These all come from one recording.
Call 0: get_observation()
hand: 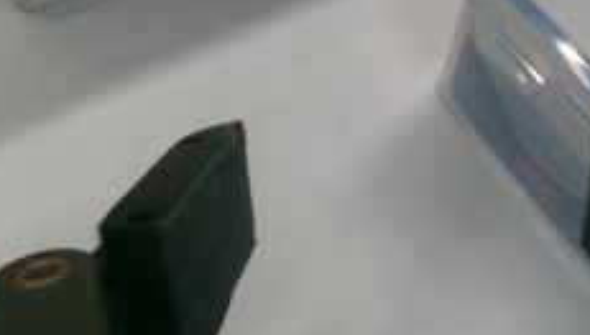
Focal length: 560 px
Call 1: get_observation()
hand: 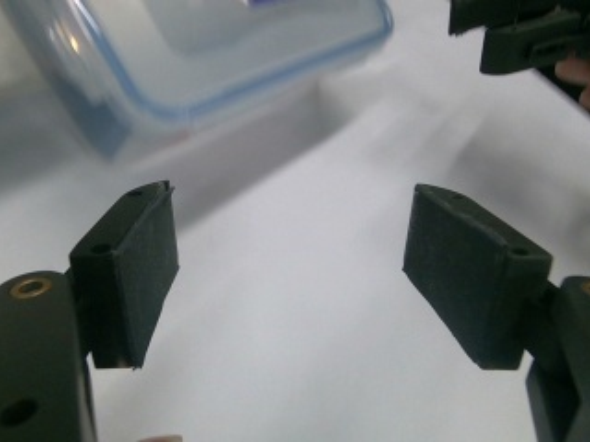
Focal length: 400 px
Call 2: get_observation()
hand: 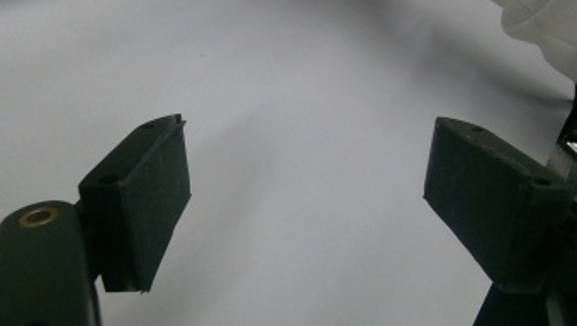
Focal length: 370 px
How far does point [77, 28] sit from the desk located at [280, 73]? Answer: About 10.5 cm, straight-line.
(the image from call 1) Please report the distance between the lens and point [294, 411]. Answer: Around 16.8 cm.
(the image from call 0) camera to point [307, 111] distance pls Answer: Roughly 20.1 cm.
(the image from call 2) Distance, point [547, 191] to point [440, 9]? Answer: The distance is about 30.1 cm.
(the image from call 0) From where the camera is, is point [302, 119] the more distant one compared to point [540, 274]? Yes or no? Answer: yes
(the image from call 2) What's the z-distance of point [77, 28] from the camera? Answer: It's roughly 17.1 cm from the lens.
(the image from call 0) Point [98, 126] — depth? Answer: It's roughly 20.0 cm from the lens.
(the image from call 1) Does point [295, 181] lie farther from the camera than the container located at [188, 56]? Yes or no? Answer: yes
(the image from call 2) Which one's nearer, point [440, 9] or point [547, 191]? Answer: Point [547, 191] is closer.
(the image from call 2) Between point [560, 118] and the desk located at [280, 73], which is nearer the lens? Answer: The closer one is the desk located at [280, 73].
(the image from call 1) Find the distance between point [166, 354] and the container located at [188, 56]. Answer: About 11.8 cm apart.
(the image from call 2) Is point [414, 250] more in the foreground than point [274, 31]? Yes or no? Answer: yes
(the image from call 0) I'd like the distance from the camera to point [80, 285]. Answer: It's roughly 7.4 cm from the lens.
